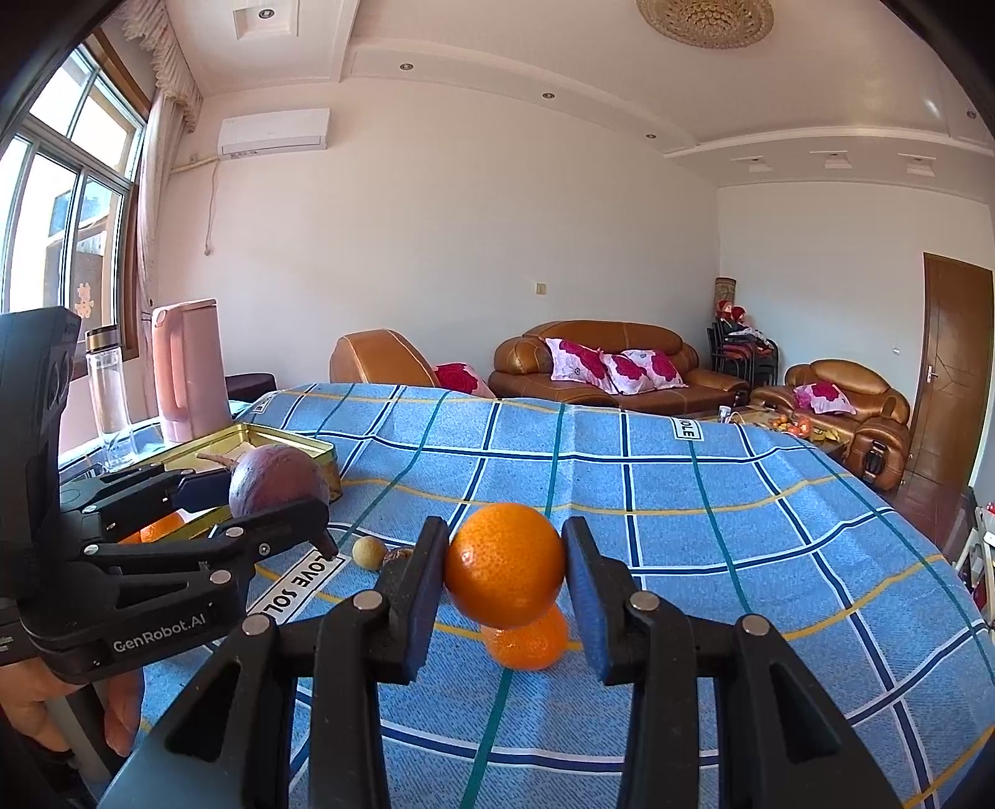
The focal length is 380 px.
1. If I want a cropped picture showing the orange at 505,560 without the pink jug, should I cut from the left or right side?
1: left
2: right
1
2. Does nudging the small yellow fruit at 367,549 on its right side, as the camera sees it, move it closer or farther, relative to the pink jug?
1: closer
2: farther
1
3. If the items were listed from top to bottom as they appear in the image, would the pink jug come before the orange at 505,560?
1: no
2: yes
2
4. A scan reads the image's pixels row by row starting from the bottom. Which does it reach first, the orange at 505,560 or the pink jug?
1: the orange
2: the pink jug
1
